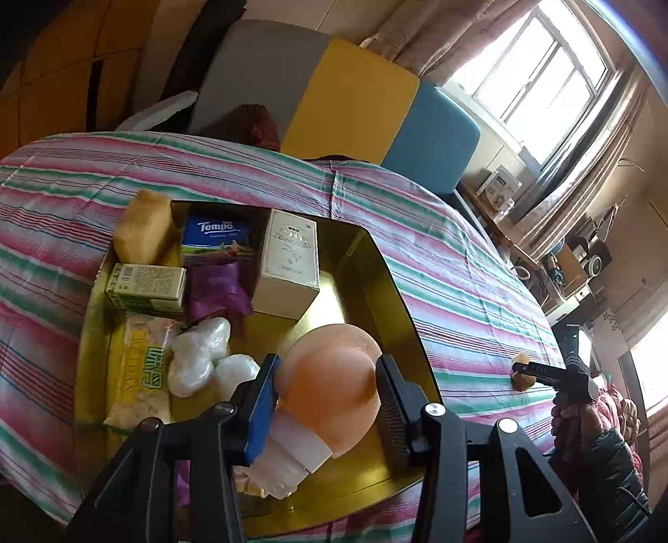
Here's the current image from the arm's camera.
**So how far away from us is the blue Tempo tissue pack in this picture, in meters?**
0.226 m.

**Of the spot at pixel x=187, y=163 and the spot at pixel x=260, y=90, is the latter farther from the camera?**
Yes.

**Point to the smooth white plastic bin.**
No smooth white plastic bin in view, so I can't say.

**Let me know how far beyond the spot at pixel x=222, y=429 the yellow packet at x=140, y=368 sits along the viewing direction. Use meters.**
0.074 m.

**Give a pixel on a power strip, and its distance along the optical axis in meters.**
I don't see any power strip in this image.

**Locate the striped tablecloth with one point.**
x=459, y=276

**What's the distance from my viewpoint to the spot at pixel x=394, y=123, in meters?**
0.793 m.

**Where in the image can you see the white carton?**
x=288, y=263

